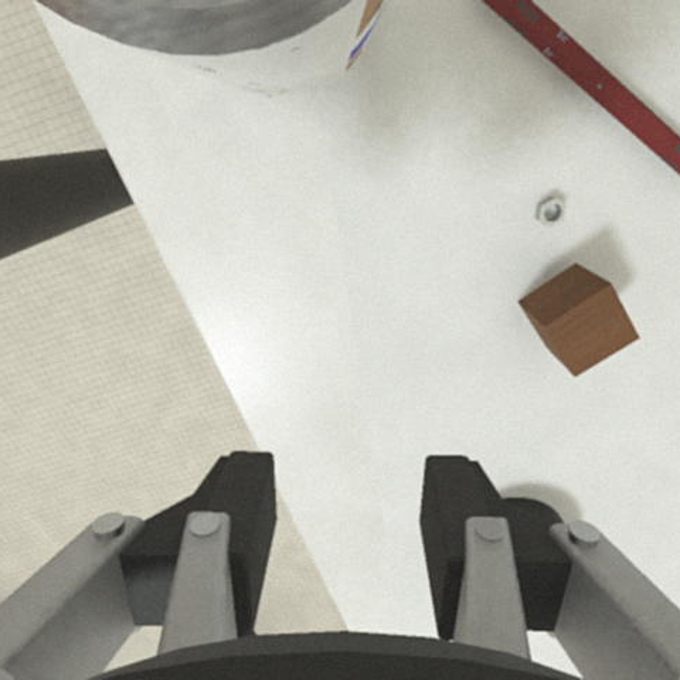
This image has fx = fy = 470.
Suppose you drive the end effector forward by 4 centimetres. Would you still come up short of the block at pixel column 580, row 319? Yep.
Side of the nut at pixel column 556, row 216 with respect to the end effector: left or right? Tell me briefly. right
Quick one: gripper-relative move to the pencil at pixel column 607, row 89, all three components? Report lengths in cm. Tell me briefly. 8.7 centimetres right, 8.3 centimetres up and 10.3 centimetres forward, relative to the hand.
The block at pixel column 580, row 319 sideways from the fingers: how far? Report lengths in cm. Tell me briefly. Just about 8.5 centimetres right.
how much do i slide the jaws over and up or down so they're lined up on the spot at column 242, row 302
Report lengths in cm. Tell me briefly. Slide 4.6 centimetres left and 0.5 centimetres up.
I need the approach-axis distance from the fingertips to the nut at pixel column 556, row 216. Report lengths in cm. Tell me briefly. Roughly 11.1 centimetres.
